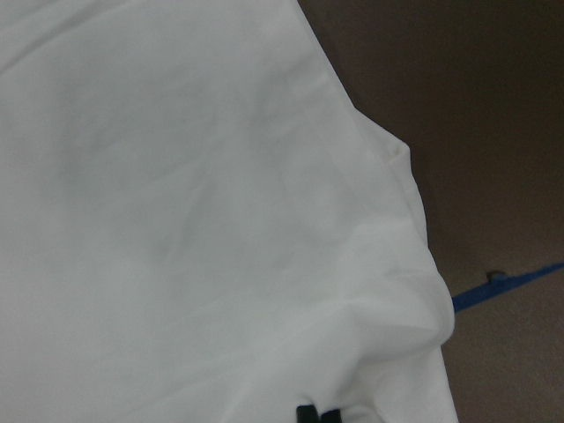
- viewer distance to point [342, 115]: 25cm.
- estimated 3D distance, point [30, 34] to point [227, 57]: 13cm.
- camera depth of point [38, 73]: 26cm.
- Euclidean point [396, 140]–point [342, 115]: 4cm.
